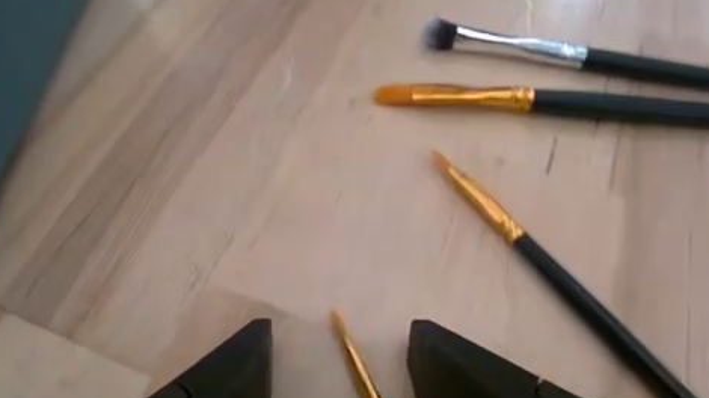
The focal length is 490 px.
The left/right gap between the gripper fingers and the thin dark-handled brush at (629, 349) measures 0.06 m right.
